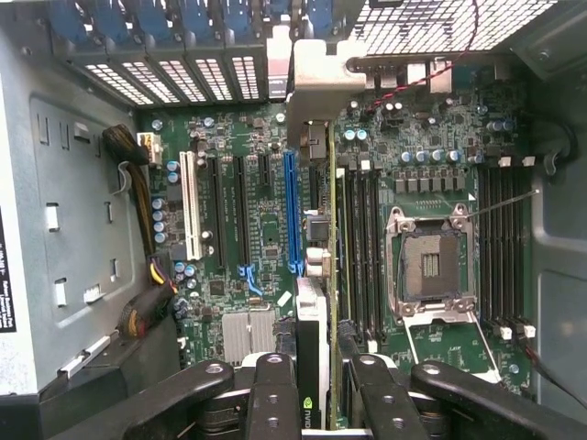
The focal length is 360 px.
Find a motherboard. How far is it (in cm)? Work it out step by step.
Position in the image: (426, 159)
Edges: (153, 226), (527, 230)
Apparent size = √((527 - 153)² + (230 - 226)²) = 374 px
True size ≈ 31.6 cm
Depth = focal length × true size / apparent size = 360 × 31.6 / 374 = 30.4 cm
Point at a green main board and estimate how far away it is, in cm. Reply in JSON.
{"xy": [245, 130], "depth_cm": 29.6}
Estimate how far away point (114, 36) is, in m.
0.176
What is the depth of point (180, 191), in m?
0.291
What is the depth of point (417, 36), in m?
0.233
